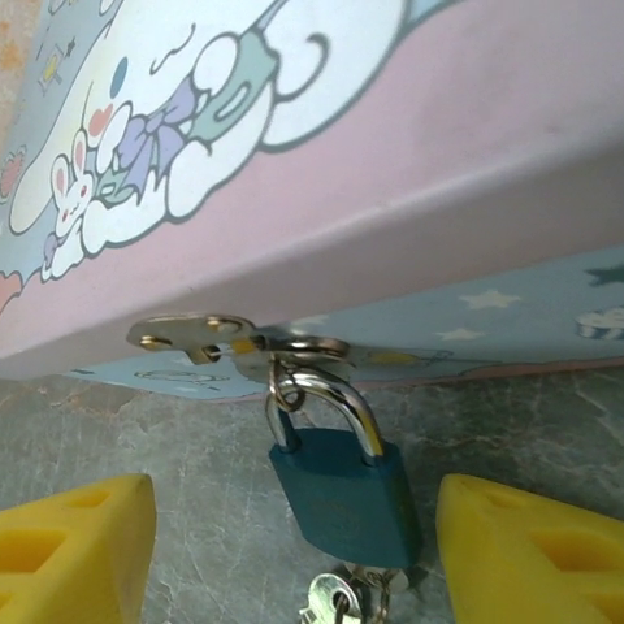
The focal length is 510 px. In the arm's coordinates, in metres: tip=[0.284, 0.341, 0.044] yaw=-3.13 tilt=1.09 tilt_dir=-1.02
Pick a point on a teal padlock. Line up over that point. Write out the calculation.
Teal padlock: pixel (346, 497)
Going straight down, the gripper lands at: (297, 498)
Offset right in the image ≈ 0.010 m
Offset up in the image ≈ 0.000 m
Image right, in the arm's axes = (cos(yaw), sin(yaw)) = (cos(-3.13), sin(-3.13)) = (-1.000, -0.012)
Image up, in the arm's axes = (-sin(yaw), cos(yaw)) = (0.012, -1.000)
Move = offset right * image right + offset up * image up = 0.010 * (-1.000, -0.012) + 0.000 * (0.012, -1.000) = (-0.010, 0.000) m
New position = tip + move = (0.284, 0.341) + (-0.010, 0.000) = (0.274, 0.341) m
Length of the move = sqrt((-0.010)^2 + 0.000^2) = 0.010 m
Already lined up (within 0.02 m)? 0.010 < 0.02, so yes
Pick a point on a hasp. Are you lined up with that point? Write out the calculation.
Hasp: pixel (213, 337)
Going straight down, the gripper lands at: (297, 498)
Offset right in the image ≈ 0.017 m (as if seen from straight overhead; perspective puts the point's pixel left of the landing spot)
Offset up in the image ≈ 0.019 m
Image right, in the arm's axes = (cos(yaw), sin(yaw)) = (cos(-3.13), sin(-3.13)) = (-1.000, -0.012)
Image up, in the arm's axes = (-sin(yaw), cos(yaw)) = (0.012, -1.000)
Move = offset right * image right + offset up * image up = 0.017 * (-1.000, -0.012) + 0.019 * (0.012, -1.000) = (-0.017, -0.019) m
New position = tip + move = (0.284, 0.341) + (-0.017, -0.019) = (0.267, 0.322) m
Length of the move = sqrt((-0.017)^2 + (-0.019)^2) = 0.025 m
Lined up (within 0.02 m)? 0.025 >= 0.02, so no
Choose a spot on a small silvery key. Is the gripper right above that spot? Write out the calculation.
Small silvery key: pixel (333, 603)
Going straight down, the gripper lands at: (297, 498)
Offset right in the image ≈ -0.016 m (as if seen from straight overhead; perspective puts the point's pixel right of the landing spot)
Offset up in the image ≈ -0.021 m
Image right, in the arm's axes = (cos(yaw), sin(yaw)) = (cos(-3.13), sin(-3.13)) = (-1.000, -0.012)
Image up, in the arm's axes = (-sin(yaw), cos(yaw)) = (0.012, -1.000)
Move = offset right * image right + offset up * image up = -0.016 * (-1.000, -0.012) + (-0.021) * (0.012, -1.000) = (0.016, 0.021) m
New position = tip + move = (0.284, 0.341) + (0.016, 0.021) = (0.300, 0.362) m
Length of the move = sqrt(0.016^2 + 0.021^2) = 0.026 m
Lined up (within 0.02 m)? 0.026 >= 0.02, so no
